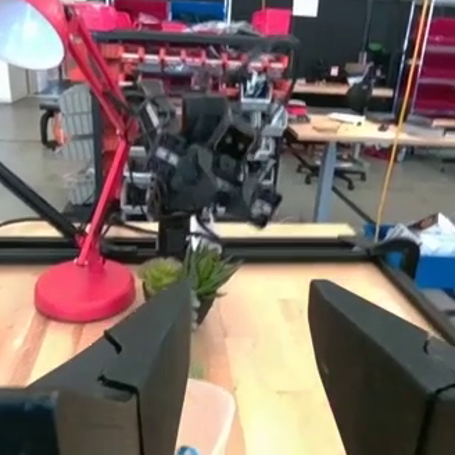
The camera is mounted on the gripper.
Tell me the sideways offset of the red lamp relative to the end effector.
Left 198 mm

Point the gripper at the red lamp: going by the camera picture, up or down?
Up

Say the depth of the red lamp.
Approximately 409 mm

